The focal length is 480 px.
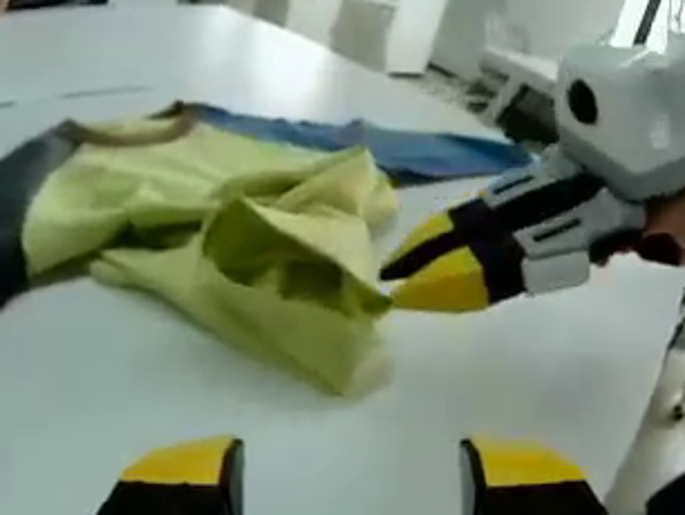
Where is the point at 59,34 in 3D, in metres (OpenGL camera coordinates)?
(-0.459, 0.355, -0.606)

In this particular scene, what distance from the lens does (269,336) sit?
0.725ft

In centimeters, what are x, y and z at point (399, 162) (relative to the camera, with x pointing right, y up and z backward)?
(5.6, 9.3, -45.5)

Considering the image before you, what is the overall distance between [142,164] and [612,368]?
14.38 inches

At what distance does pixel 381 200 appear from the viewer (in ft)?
1.127

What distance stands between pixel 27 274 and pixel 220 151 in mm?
203

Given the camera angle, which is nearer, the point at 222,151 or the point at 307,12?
the point at 222,151

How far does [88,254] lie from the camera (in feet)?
0.807

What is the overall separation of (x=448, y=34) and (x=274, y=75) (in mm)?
4482

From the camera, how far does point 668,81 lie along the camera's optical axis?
164 mm

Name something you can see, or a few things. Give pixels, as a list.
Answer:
- long-sleeved garment [204, 225]

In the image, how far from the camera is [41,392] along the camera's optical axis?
6.64 inches

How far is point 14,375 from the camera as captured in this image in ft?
0.557

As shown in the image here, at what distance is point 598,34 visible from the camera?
3.519 meters

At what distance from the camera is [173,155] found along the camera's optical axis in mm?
352

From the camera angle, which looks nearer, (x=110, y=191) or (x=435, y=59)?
(x=110, y=191)

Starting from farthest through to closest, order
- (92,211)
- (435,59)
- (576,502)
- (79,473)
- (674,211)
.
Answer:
(435,59) → (92,211) → (674,211) → (79,473) → (576,502)

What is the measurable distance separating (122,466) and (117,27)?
0.784 m
